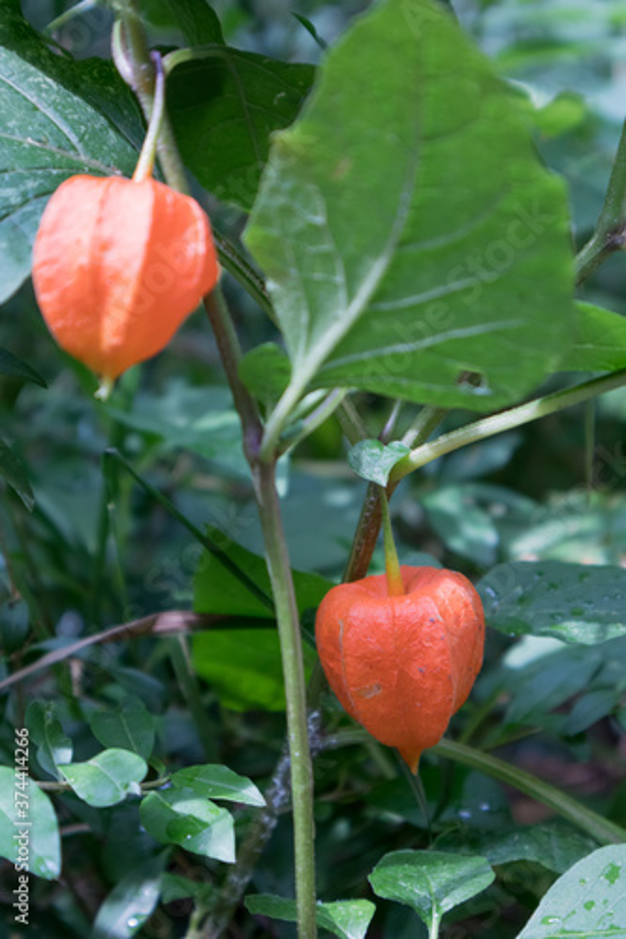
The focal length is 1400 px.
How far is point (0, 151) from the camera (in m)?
0.39
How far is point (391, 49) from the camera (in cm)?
31.1
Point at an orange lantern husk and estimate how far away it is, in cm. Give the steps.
Position in the image: (121, 269)
Endpoints: (89, 367), (149, 179)
Apparent size = sqrt((149 - 89)^2 + (367 - 179)^2) = 197 px
Actual size ≈ 4.8 cm
Depth = focal length * actual size / apparent size = 1400 * 4.8 / 197 = 34.1 cm
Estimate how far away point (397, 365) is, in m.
0.34
